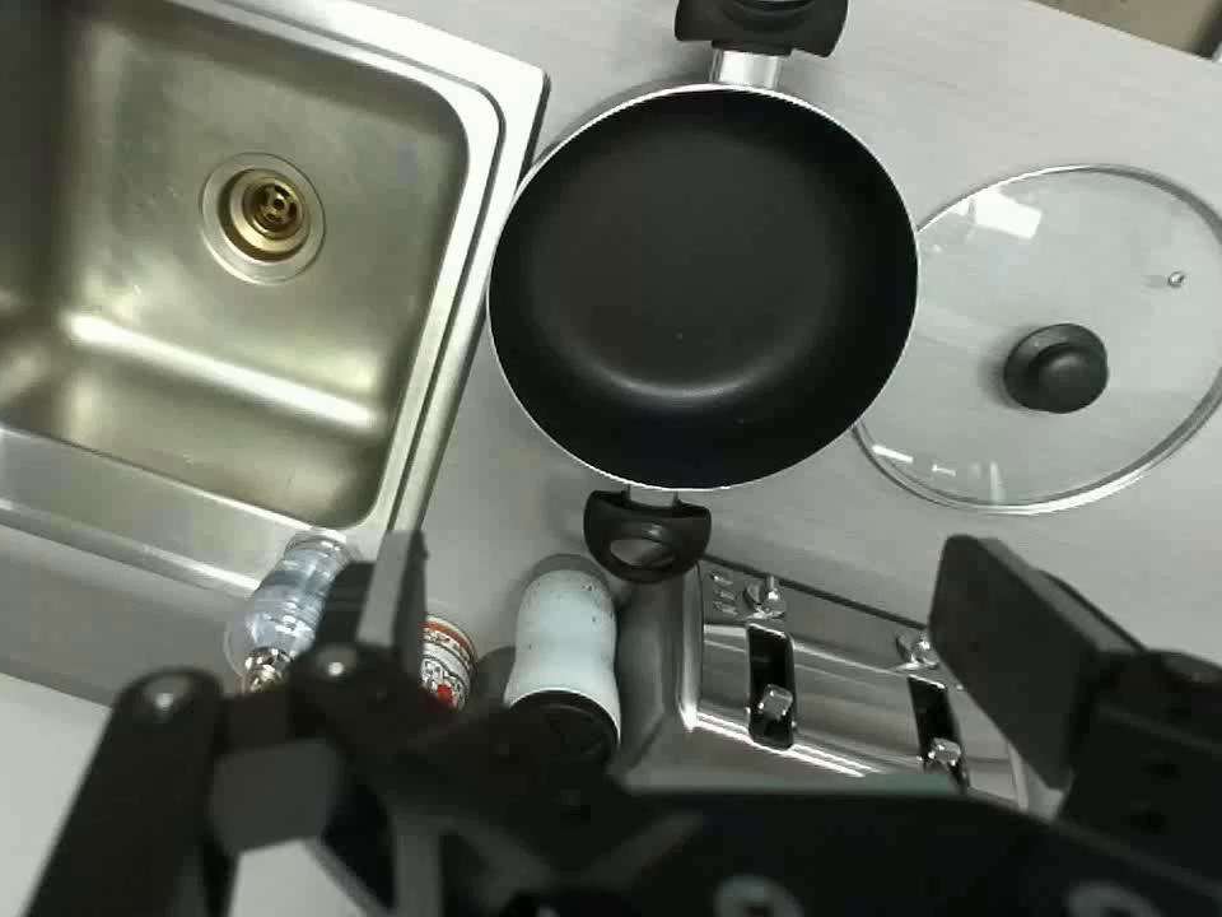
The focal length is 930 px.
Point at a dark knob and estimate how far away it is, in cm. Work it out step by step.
Position in the image: (1055, 373)
Endpoints: (1056, 325), (1056, 413)
Span in pixels = 413 − 325 = 88 px
True span ≈ 5.7 cm
Depth = focal length × true span ÷ span in pixels = 930 × 5.7 ÷ 88 = 60.2 cm
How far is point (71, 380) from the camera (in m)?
0.89
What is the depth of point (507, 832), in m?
0.08
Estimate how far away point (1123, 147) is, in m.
0.57
